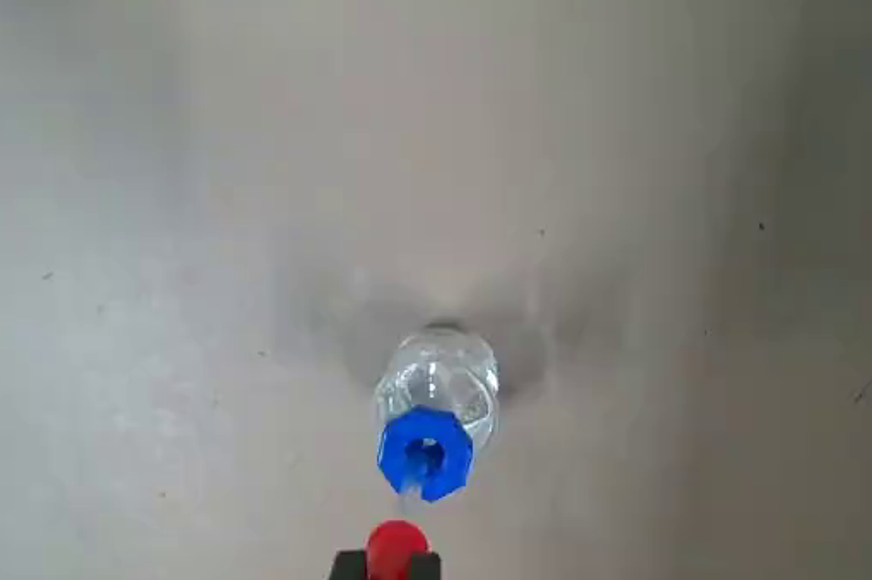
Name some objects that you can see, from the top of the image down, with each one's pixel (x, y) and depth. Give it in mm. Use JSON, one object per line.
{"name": "clear bottle", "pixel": [436, 398], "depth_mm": 259}
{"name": "blue octagonal ring", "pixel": [424, 446], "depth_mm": 253}

